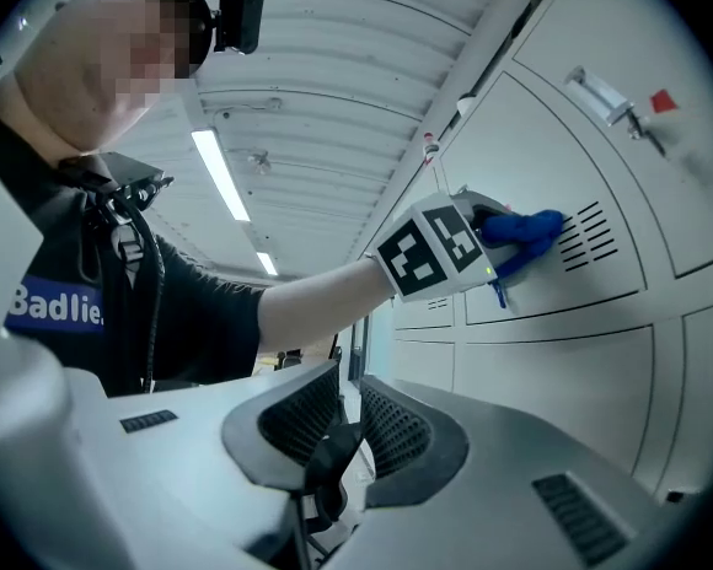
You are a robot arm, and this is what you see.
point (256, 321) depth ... 238 mm
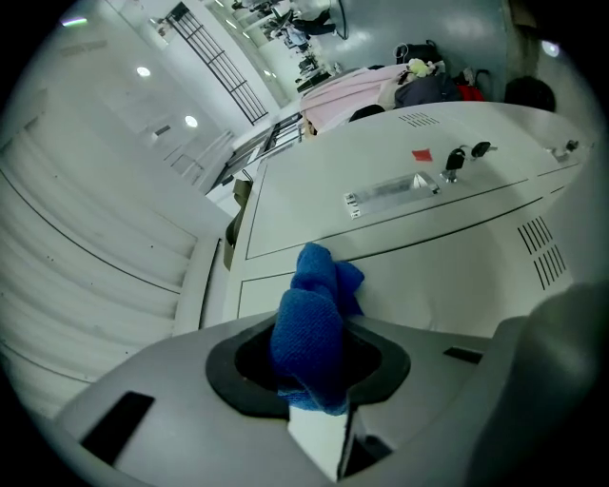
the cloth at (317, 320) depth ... 76 mm
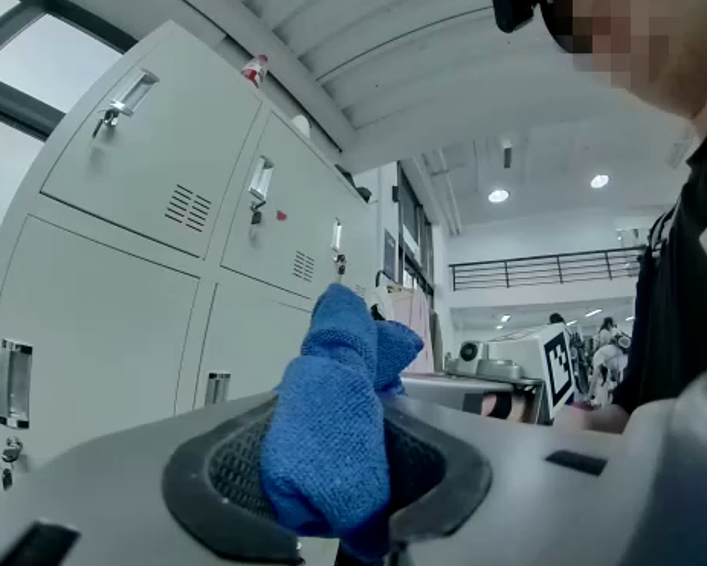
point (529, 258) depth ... 5308 mm
